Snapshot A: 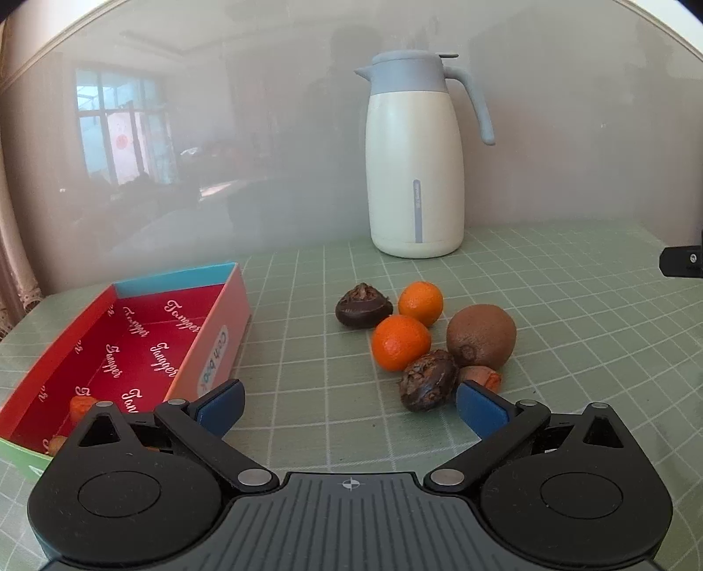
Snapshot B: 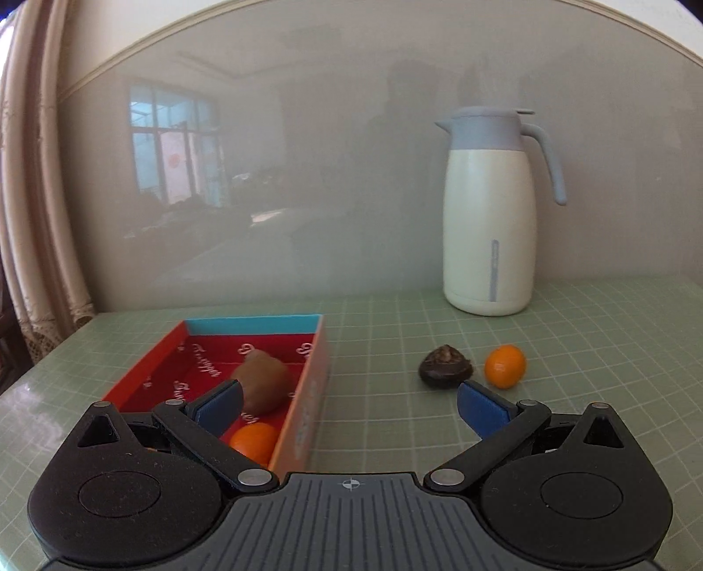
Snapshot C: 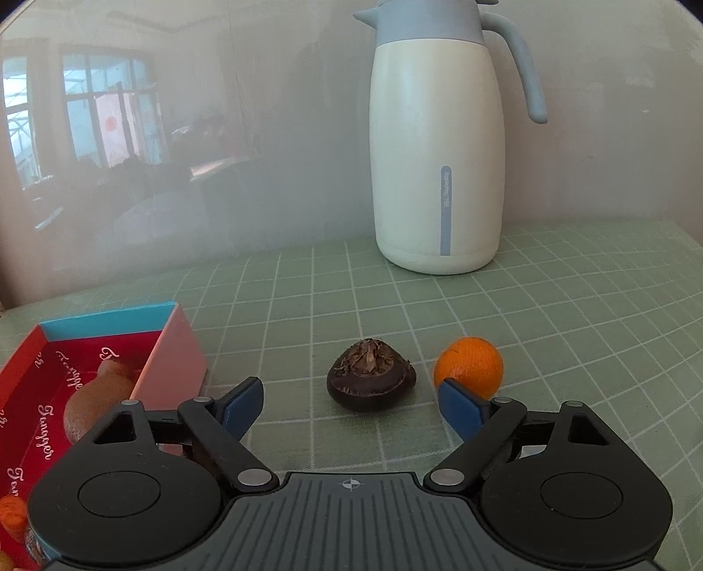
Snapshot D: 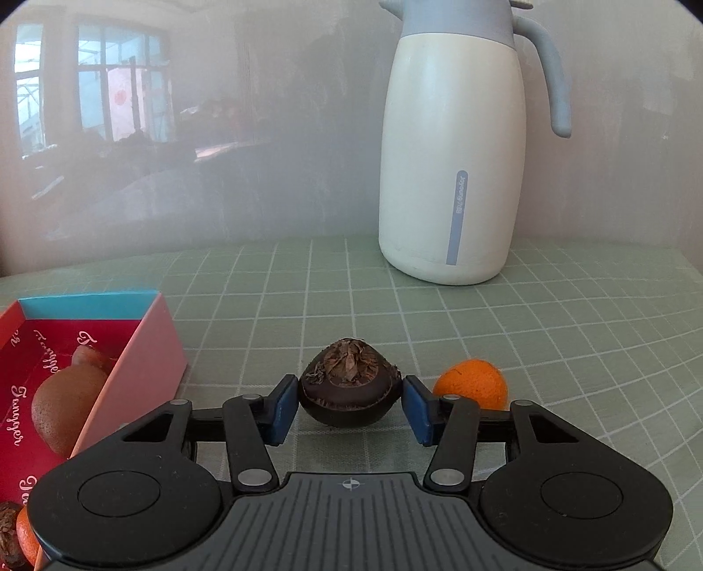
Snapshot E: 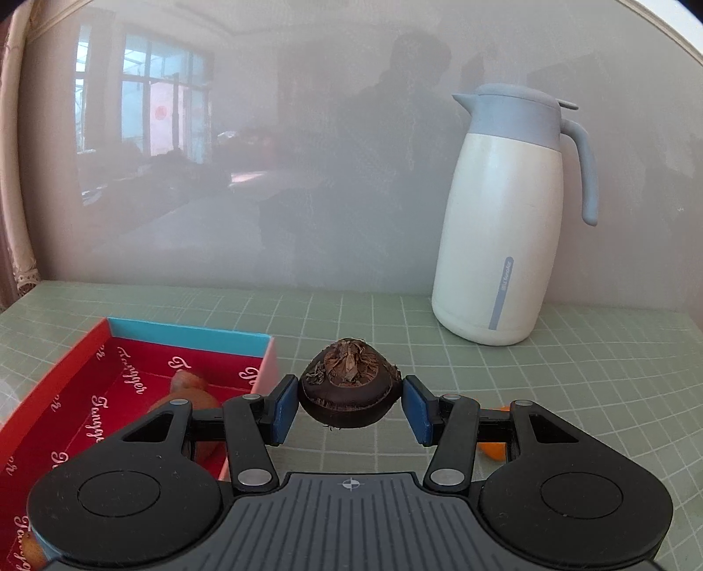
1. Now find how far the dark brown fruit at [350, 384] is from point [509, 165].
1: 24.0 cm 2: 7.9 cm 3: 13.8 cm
1
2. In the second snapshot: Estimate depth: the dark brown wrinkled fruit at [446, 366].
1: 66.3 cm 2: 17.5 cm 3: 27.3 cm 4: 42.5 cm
3
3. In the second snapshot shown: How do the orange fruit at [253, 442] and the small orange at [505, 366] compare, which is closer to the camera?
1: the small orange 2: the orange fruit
2
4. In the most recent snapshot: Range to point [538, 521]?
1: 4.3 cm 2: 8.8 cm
1
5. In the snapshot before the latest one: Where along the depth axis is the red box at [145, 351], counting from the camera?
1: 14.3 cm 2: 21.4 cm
1
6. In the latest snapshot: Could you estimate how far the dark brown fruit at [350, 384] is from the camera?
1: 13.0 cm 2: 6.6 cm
1
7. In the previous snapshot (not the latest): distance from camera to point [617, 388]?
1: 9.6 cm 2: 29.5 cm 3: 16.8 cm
3
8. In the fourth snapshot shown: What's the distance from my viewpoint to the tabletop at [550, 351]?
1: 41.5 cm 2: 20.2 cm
2
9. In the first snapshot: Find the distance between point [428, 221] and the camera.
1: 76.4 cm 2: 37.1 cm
2
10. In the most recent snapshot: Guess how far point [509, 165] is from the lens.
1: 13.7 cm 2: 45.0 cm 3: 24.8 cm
3
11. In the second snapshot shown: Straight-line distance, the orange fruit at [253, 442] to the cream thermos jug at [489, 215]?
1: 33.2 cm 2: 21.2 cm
1
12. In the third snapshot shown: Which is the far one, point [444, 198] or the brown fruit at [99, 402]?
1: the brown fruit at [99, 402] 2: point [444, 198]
2
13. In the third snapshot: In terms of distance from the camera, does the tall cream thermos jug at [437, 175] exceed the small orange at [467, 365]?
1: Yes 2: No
1
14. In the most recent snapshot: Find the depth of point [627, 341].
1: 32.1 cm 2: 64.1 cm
1
